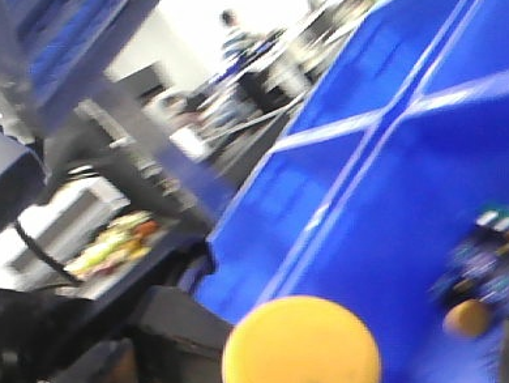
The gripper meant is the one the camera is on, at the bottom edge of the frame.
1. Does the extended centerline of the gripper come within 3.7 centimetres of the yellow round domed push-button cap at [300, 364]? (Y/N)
Y
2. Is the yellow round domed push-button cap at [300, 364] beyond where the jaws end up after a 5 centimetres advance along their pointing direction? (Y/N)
N
